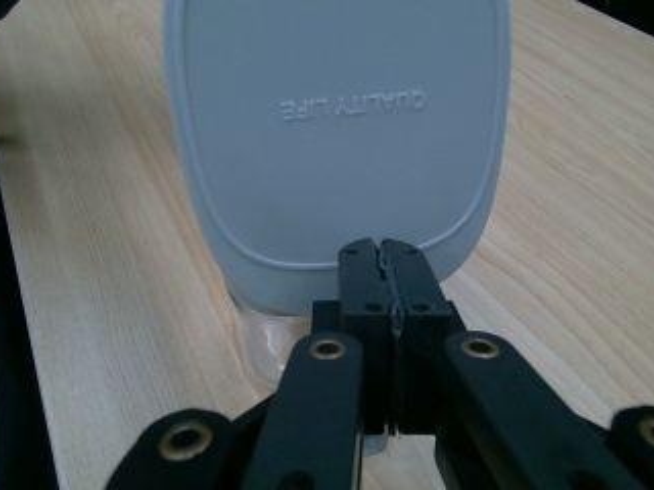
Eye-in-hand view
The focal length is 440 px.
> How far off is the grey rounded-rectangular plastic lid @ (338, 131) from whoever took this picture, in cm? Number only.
10.1
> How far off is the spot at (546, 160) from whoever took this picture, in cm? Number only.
31.3
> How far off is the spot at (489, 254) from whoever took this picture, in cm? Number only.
25.5
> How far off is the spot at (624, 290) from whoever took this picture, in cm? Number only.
24.2
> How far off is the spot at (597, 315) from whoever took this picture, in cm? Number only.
23.1
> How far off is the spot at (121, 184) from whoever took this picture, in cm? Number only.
28.3
